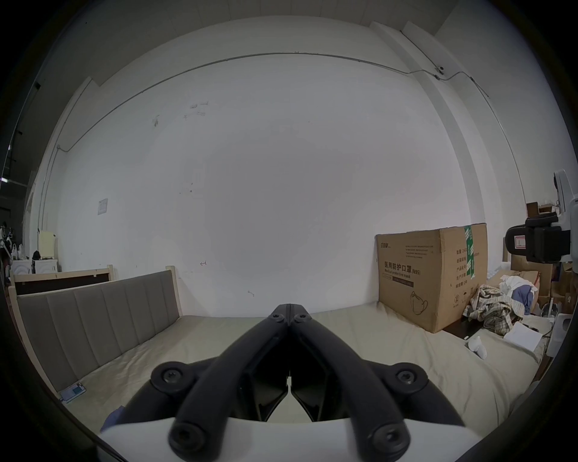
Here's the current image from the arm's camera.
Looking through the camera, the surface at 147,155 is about 116.4 centimeters away.
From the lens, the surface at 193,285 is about 109.8 centimeters away.
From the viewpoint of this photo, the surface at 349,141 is 119.5 centimeters away.
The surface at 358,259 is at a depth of 113.7 centimeters.
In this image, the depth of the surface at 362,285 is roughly 112.5 centimeters.
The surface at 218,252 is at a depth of 112.3 centimeters.
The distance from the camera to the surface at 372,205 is 116.4 centimeters.
